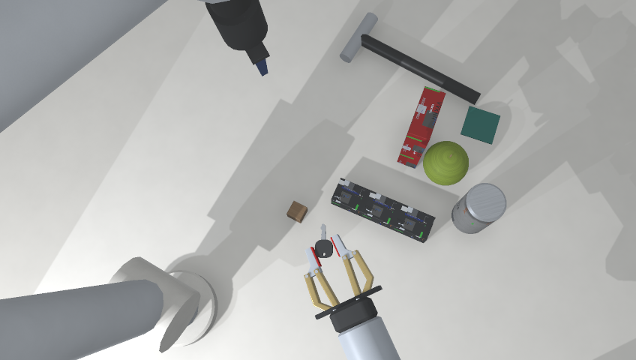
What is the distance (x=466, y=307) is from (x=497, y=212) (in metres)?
0.193

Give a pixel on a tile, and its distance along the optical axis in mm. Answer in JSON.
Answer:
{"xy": [480, 124], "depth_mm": 1038}

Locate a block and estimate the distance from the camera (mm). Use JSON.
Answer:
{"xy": [297, 211], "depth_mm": 975}

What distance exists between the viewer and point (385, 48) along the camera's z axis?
41.86 inches

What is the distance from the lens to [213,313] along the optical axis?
0.926m

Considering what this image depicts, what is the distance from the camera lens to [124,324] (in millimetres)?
633

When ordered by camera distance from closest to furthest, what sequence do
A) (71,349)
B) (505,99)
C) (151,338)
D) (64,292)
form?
(71,349)
(64,292)
(151,338)
(505,99)

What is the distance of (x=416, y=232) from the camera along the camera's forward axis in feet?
3.117

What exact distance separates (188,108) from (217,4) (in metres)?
0.554

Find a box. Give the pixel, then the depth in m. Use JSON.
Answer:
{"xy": [421, 127], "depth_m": 0.873}

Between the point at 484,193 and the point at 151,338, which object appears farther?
the point at 484,193

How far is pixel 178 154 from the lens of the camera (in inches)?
40.98

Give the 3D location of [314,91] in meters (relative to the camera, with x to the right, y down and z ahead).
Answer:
(-0.007, -0.176, 1.069)

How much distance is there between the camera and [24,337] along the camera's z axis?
0.456m

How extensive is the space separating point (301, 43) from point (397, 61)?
0.658ft

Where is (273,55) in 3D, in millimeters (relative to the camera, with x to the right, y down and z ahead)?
(-91, -254, 1094)

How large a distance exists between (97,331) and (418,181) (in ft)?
2.081

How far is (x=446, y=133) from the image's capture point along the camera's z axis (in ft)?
3.406

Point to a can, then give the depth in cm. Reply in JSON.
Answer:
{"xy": [478, 208], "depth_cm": 87.2}

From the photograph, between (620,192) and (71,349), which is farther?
(620,192)

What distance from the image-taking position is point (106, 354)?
94.2cm
